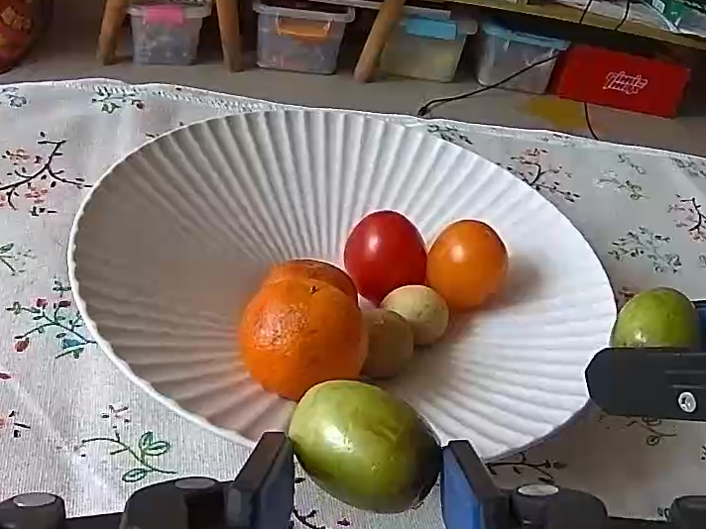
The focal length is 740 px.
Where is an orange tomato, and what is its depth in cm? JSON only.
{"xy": [465, 264], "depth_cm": 28.5}
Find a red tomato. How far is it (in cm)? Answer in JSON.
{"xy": [384, 254], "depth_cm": 29.1}
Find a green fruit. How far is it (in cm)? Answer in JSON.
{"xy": [364, 445], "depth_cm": 14.6}
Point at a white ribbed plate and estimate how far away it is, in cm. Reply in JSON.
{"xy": [190, 212], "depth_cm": 30.1}
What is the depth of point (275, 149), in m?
0.34
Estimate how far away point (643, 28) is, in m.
1.22
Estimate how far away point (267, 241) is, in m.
0.32
